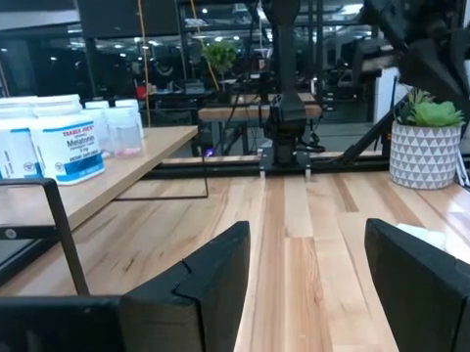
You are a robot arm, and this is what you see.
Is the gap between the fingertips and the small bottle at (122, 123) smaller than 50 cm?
Yes.
